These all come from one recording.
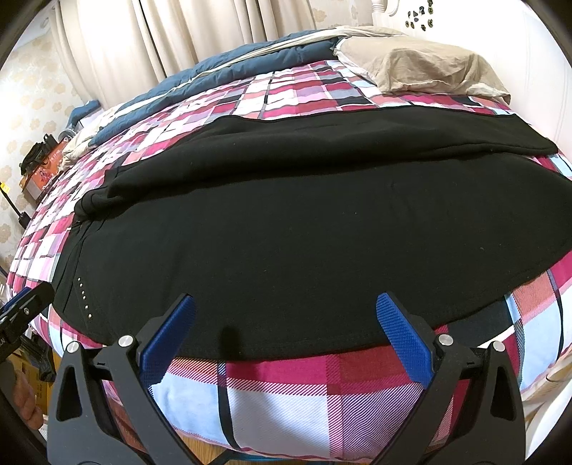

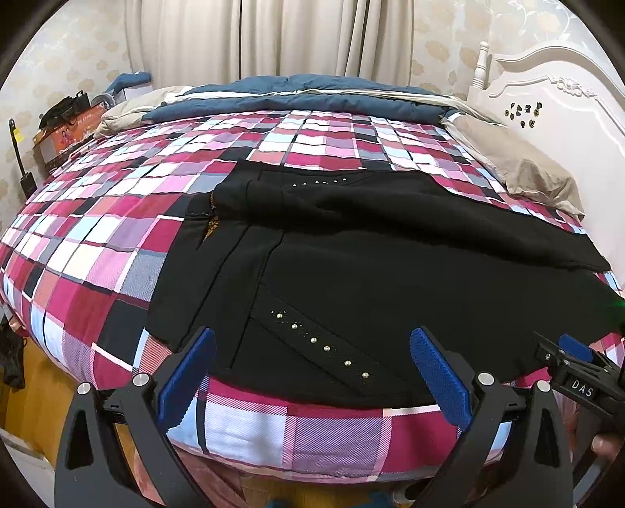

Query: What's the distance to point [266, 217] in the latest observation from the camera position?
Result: 0.250 m.
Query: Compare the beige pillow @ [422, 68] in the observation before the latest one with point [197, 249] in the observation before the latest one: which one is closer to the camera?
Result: Point [197, 249] in the observation before the latest one.
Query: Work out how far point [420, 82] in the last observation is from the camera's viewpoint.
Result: 1.158 m.
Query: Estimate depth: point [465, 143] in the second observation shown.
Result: 0.593 m.
